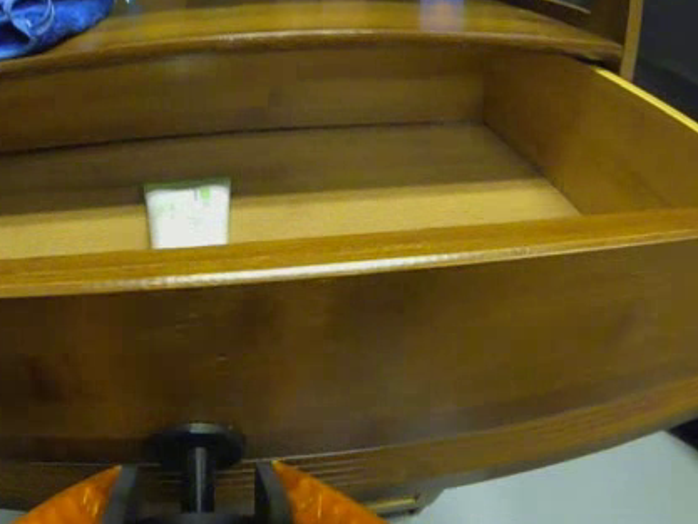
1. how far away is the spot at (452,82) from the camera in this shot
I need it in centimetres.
41.9 cm.
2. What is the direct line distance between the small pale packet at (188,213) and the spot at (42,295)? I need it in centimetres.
19.8 cm.
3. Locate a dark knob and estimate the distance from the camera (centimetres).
(198,454), 12.9 cm
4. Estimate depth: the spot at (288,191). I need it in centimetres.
33.5 cm.
